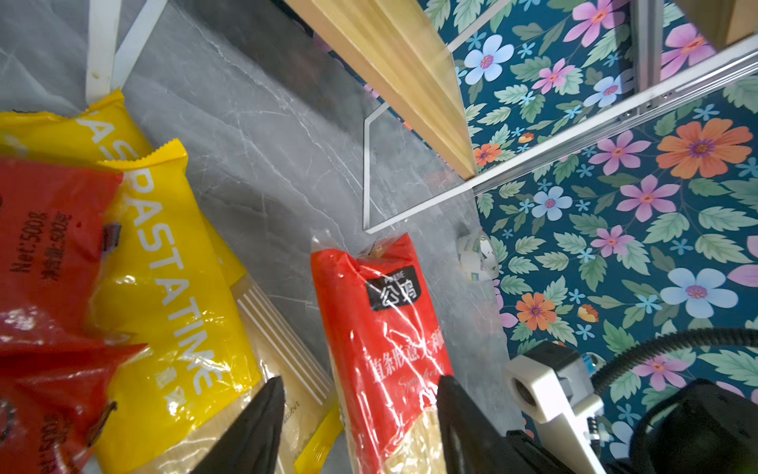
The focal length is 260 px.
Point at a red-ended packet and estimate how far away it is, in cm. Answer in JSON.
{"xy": [391, 361], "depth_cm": 16.7}
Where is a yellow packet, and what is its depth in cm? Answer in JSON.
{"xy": [162, 298], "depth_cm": 15.3}
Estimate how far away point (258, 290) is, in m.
0.214
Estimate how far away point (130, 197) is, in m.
0.151
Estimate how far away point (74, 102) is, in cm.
18.6
